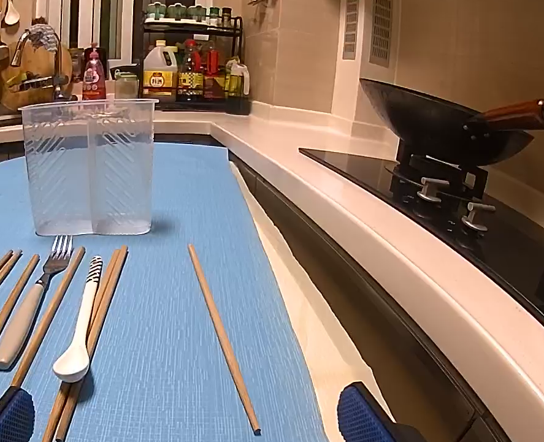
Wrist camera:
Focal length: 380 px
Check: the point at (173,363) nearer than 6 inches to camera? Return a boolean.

False

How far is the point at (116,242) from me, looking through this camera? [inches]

15.2

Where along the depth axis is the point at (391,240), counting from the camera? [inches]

13.9

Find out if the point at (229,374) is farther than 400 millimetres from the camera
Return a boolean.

False

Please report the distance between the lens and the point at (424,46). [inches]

39.6

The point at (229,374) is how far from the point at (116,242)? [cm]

22.6

